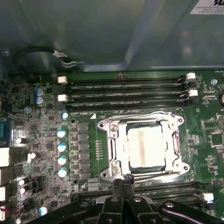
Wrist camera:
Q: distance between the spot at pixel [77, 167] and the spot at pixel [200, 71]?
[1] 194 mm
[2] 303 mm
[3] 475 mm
1
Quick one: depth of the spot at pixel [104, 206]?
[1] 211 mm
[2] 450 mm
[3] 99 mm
3
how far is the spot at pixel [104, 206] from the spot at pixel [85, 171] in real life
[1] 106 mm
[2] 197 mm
1
